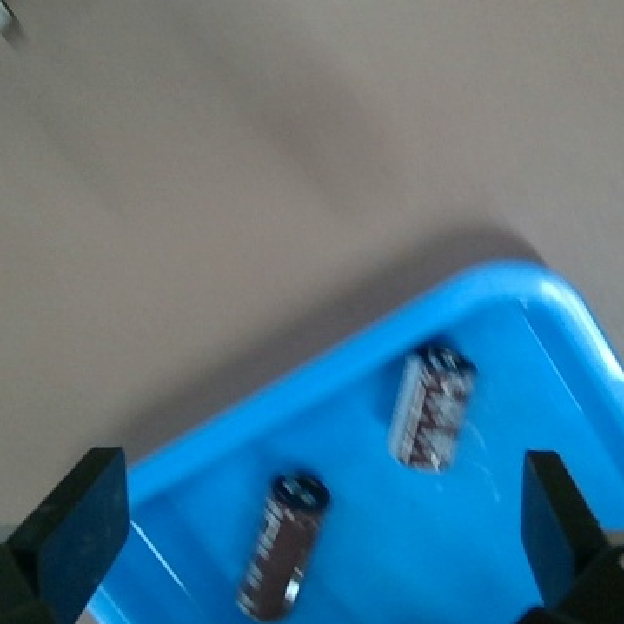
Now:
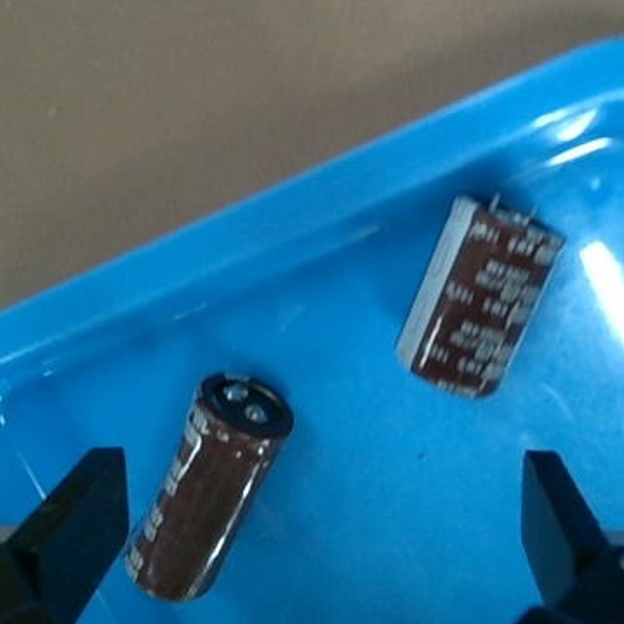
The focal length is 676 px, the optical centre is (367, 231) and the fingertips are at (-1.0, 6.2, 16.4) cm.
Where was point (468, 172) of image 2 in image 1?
[415, 342]
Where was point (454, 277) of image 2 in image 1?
[413, 403]
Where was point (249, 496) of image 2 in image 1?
[311, 551]
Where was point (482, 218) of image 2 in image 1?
[424, 367]
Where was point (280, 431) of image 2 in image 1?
[324, 507]
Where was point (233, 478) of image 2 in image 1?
[300, 542]
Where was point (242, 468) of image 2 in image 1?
[305, 534]
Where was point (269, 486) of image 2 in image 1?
[321, 543]
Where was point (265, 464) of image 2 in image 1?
[318, 530]
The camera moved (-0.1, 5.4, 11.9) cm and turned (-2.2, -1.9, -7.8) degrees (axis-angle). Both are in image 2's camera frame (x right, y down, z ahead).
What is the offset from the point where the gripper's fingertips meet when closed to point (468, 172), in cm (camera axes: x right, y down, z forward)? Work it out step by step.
Same point in image 1: (415, 342)
Lens distortion: small
Corrected for the turn = (415, 342) rotated by (2.2, 1.9, 7.8) degrees = (423, 323)
Parallax in y = 323 - 172 = 151 px
Pixels from centre = 323 - 231 = 92 px
Depth = (focal length × move down - pixels from centre × move ahead) / parallax = (676 × 5.4 - 92 × 11.9) / 151 = (3650.4 - 1094.8) / 151 = 2555.6 / 151 = 16.9 cm
Right of the camera = (x - centre x) × depth / focal length = (468 - 367) × 16.9 / 676 = 2.5 cm
Down from the camera = (y - centre y) × depth / focal length = (172 - 231) × 16.9 / 676 = -1.5 cm
Offset = (right, down, depth) - fingertips = (2.5, -1.5, 16.9) - (-1.0, 6.2, 16.4) = (3.5, -7.7, 0.5) cm
Is that point where the fingertips would close? no
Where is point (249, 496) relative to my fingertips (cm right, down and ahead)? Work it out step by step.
Same point in image 1: (311, 551)
Lens distortion: small
Corrected for the turn = (311, 551) rotated by (2.2, 1.9, 7.8) degrees = (294, 510)
Parallax in x = 294 - 249 = 45 px
Pixels from centre = 294 - 367 = -73 px
Depth = (focal length × move right - pixels from centre × move ahead) / parallax = (676 × (-0.1) - (-73) × 11.9) / 45 = (-67.6 - (-868.7)) / 45 = 801.1 / 45 = 17.8 cm
Right of the camera = (x - centre x) × depth / focal length = (249 - 367) × 17.8 / 676 = -3.1 cm
Down from the camera = (y - centre y) × depth / focal length = (496 - 231) × 17.8 / 676 = 7.0 cm
Offset = (right, down, depth) - fingertips = (-3.1, 7.0, 17.8) - (-1.0, 6.2, 16.4) = (-2.1, 0.8, 1.4) cm
Is that point where the fingertips would close? maybe
